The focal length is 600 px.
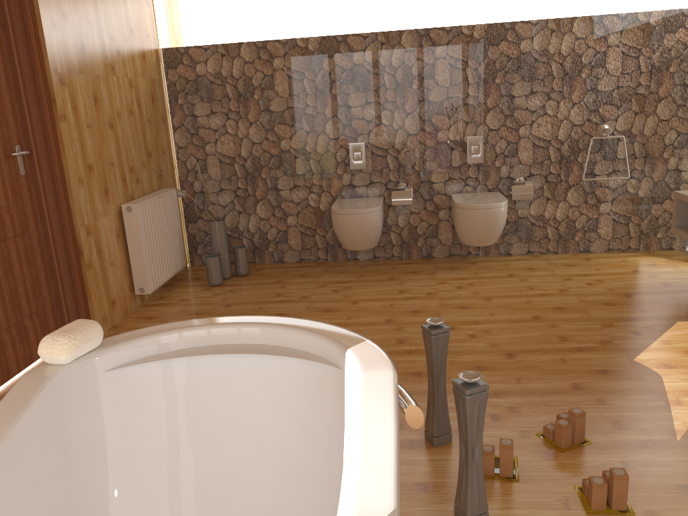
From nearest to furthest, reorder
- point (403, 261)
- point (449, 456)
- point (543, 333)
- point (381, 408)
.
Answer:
1. point (381, 408)
2. point (449, 456)
3. point (543, 333)
4. point (403, 261)

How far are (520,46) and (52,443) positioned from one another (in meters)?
3.95

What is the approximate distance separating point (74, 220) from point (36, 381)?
2.19m

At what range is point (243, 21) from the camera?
4.37 meters

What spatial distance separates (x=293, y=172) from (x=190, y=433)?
3216 millimetres

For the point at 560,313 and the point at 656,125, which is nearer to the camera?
the point at 560,313

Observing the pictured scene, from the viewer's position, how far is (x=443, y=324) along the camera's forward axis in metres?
2.13

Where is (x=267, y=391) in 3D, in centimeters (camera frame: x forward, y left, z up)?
(161, 21, -36)

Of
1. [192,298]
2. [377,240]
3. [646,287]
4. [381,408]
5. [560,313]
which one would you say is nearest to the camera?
[381,408]

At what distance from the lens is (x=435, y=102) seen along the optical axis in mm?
4385

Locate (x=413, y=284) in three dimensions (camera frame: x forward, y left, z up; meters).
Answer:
(4.10, -0.48, -0.18)

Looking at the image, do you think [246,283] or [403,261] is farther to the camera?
[403,261]

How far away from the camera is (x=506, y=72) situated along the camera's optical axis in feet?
14.0

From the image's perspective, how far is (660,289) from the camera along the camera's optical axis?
3687mm

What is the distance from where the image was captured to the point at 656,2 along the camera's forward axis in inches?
160

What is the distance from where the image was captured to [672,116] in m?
4.25

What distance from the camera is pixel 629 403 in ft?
7.91

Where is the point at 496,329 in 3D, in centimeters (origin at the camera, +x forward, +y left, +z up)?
(324, -83, -39)

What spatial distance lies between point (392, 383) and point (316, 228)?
11.6 ft

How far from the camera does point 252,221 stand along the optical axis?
477cm

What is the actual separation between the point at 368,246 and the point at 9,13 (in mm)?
2583

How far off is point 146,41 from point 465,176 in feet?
8.31

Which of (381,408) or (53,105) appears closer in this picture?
(381,408)
